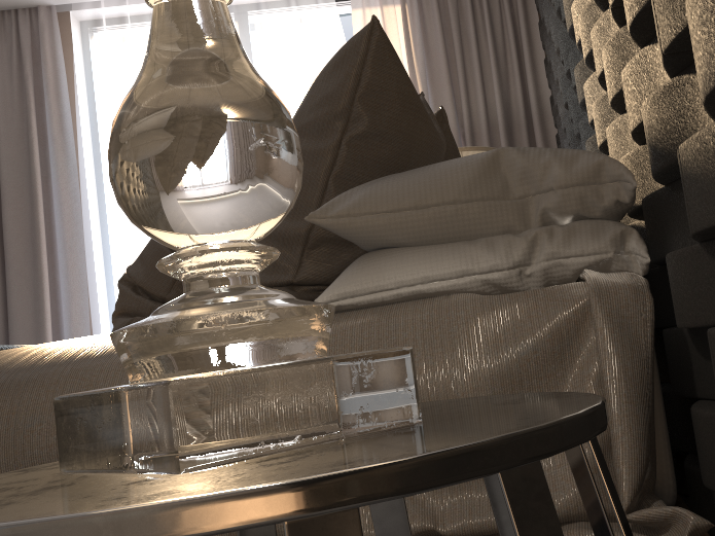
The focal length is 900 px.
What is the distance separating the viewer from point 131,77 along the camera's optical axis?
485 centimetres

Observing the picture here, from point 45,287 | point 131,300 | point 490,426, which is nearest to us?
point 490,426

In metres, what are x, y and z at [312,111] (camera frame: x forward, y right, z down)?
(1.63, -0.08, -0.28)

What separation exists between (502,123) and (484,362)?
360cm

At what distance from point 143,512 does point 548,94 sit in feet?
14.7

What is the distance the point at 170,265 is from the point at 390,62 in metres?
1.06

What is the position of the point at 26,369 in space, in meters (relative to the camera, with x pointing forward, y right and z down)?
(1.34, -0.46, 0.14)

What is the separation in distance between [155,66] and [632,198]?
0.80m

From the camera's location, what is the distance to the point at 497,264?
48.2 inches

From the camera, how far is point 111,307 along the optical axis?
4712 mm

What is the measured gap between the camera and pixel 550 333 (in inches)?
44.7

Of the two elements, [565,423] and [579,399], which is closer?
[565,423]

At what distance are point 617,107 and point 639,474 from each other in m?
0.77

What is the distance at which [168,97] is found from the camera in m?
0.57

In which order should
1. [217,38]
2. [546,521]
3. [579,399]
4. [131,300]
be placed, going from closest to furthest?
[546,521]
[579,399]
[217,38]
[131,300]

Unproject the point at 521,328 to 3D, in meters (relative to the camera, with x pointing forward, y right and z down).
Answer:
(1.15, 0.21, 0.08)

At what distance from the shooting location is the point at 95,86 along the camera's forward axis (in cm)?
480

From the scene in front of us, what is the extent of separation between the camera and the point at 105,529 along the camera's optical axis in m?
0.39

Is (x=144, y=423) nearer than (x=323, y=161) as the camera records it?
Yes

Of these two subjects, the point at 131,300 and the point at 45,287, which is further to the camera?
the point at 45,287

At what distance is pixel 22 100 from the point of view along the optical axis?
479 cm

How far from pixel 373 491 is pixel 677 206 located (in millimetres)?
907

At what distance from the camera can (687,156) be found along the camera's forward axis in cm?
90
